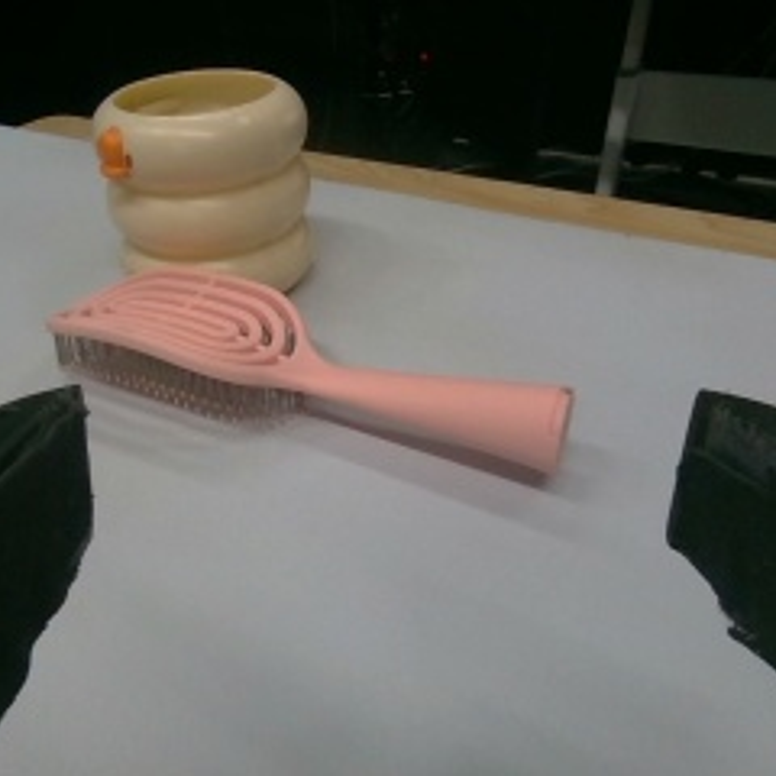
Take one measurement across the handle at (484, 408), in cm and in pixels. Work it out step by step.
Physical size: about 8.7 cm
Edge pixels: (337, 366), (564, 432)
Size in pixels = sqrt((564 - 337)^2 + (432 - 366)^2) = 236 px
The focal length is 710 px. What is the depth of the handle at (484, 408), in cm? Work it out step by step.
Depth = focal length * physical size / size in pixels = 710 * 8.7 / 236 = 26.2 cm
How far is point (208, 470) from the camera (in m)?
0.27
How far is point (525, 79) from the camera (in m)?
1.63
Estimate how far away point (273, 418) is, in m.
0.29
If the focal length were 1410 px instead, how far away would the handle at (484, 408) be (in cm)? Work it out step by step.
Depth = focal length * physical size / size in pixels = 1410 * 8.7 / 236 = 52.0 cm
